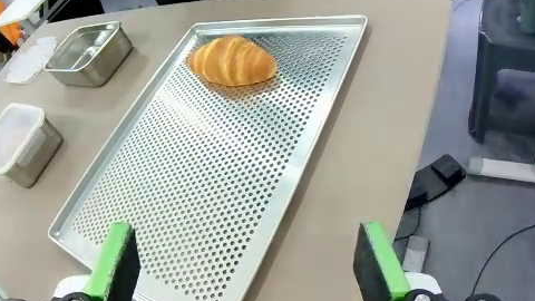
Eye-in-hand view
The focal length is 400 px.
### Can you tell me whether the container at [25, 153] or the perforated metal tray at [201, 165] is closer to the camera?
the perforated metal tray

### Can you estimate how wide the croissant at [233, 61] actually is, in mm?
roughly 66 mm

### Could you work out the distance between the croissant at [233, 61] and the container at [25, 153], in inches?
roughly 14 in

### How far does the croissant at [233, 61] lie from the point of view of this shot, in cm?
roughly 49 cm

